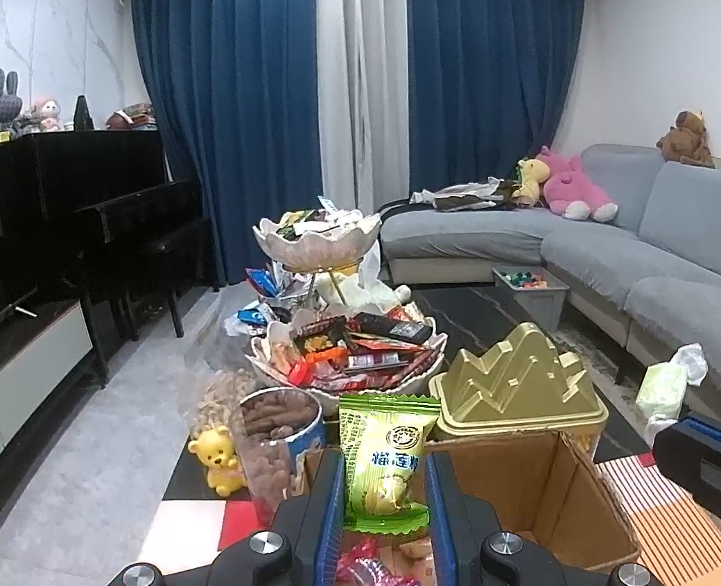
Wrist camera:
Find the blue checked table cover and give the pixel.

Not in frame

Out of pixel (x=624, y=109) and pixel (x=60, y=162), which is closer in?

pixel (x=60, y=162)

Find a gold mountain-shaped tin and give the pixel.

(x=518, y=387)

